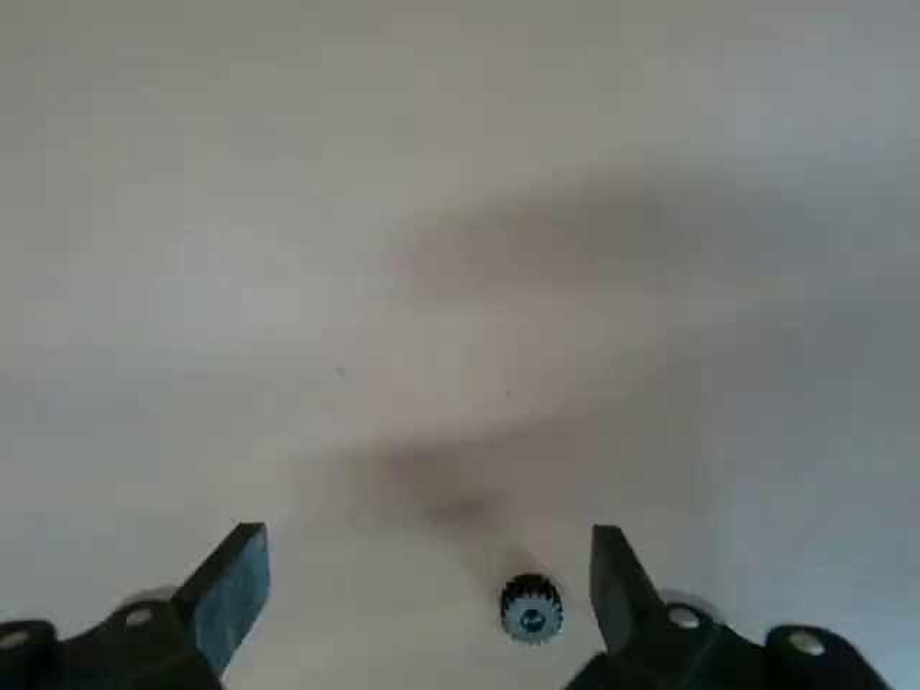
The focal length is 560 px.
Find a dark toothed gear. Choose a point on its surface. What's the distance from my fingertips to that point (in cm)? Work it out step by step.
Where the fingertips would meet: pixel (432, 533), depth ≈ 15.6 cm
Dark toothed gear: pixel (532, 603), depth ≈ 18.6 cm
Ahead = object depth - fingertip depth = 18.6 - 15.6 = 3.0 cm
Right of the fingertips ≈ 3.2 cm
Down from the fingertips ≈ 3.3 cm
Total distance = sqrt(ahead^2 + right^2 + down^2) = sqrt(3.0^2 + 3.2^2 + 3.3^2) = 5.5 cm
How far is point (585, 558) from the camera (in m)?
0.194
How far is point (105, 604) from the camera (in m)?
0.202
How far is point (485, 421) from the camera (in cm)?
18.7
